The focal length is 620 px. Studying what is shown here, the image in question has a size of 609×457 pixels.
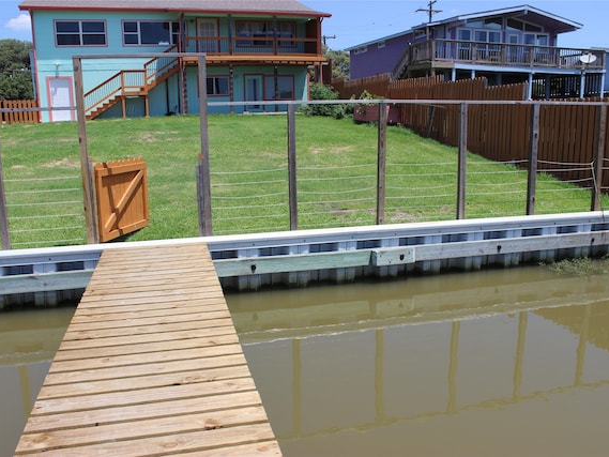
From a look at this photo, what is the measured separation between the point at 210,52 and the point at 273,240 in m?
21.2

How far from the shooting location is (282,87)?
1146 inches

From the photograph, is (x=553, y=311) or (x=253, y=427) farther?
(x=553, y=311)

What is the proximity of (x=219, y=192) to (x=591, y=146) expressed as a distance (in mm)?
7623

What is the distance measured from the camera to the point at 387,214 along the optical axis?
34.4 ft

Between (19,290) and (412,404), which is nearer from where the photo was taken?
(412,404)

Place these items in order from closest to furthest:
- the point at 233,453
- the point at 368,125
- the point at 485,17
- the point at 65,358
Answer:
the point at 233,453 → the point at 65,358 → the point at 368,125 → the point at 485,17

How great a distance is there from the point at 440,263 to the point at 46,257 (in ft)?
17.6

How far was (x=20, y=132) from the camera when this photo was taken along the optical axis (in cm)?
1984

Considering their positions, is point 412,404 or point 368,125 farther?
point 368,125

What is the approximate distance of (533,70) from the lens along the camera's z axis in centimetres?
2919

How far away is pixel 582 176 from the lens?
42.8 ft

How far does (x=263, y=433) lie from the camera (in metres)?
3.42

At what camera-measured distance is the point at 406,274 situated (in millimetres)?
9004

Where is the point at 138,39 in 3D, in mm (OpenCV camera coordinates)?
(-7213, -8235, 26941)

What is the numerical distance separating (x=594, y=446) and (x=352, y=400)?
186cm

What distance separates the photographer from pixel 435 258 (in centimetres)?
882

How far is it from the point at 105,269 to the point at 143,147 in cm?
1028

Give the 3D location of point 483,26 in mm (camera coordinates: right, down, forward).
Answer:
(9271, -10493, 32101)

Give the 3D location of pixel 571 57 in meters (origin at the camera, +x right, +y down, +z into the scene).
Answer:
(12.96, -8.33, 30.08)

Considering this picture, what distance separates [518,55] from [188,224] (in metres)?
24.5

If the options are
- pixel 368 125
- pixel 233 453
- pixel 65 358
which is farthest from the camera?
pixel 368 125

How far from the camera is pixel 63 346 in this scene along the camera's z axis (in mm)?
4712
